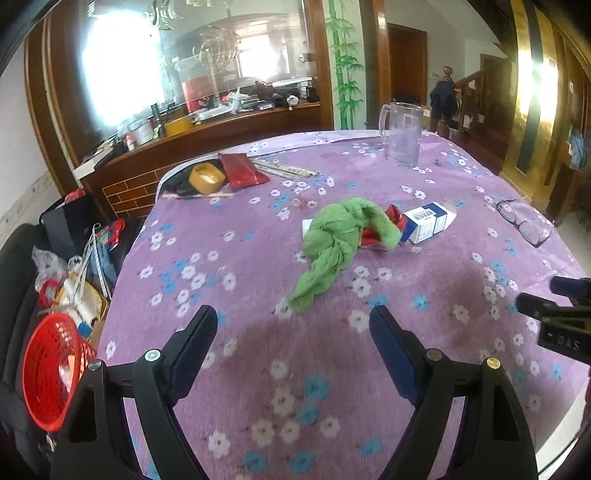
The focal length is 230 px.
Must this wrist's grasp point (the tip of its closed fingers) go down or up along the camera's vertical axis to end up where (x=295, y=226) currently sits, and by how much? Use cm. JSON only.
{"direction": "up", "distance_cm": 6.6}

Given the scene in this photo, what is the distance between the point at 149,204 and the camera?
888 mm

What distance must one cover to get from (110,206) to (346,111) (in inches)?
49.85

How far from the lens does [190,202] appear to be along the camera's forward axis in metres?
0.45

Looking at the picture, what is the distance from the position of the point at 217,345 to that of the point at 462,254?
13.76 inches

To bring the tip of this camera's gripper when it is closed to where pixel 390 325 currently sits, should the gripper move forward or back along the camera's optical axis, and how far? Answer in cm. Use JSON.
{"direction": "back", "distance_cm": 3.9}

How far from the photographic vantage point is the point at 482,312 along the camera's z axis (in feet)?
0.65

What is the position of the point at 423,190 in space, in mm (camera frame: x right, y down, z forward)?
(262, -114, 396)

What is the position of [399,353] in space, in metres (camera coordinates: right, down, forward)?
(0.042, 0.042, 0.076)

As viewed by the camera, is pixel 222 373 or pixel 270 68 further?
pixel 270 68

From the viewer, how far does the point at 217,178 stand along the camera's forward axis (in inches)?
17.80

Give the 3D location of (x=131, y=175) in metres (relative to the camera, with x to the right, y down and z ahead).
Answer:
(-0.719, -0.317, 0.777)

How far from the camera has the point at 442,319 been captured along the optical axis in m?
0.21

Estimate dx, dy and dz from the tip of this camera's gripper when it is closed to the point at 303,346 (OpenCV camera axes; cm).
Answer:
(1.0, 6.6, 8.3)

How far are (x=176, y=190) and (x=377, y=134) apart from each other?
600 mm

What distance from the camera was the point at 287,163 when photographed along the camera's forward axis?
20.86 inches

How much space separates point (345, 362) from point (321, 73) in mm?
884

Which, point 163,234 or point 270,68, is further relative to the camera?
point 270,68

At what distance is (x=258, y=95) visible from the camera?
2.389ft

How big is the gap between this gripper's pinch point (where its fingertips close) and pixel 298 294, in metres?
0.11

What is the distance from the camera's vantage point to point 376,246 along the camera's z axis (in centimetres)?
30.0

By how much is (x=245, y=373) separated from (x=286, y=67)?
1042 mm

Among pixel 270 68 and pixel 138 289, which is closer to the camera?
pixel 138 289

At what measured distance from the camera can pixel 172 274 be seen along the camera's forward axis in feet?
0.99

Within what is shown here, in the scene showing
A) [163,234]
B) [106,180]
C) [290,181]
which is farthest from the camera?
[106,180]

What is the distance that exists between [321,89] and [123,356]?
0.94m

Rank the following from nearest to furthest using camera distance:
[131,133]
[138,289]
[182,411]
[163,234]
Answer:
[182,411] < [138,289] < [163,234] < [131,133]
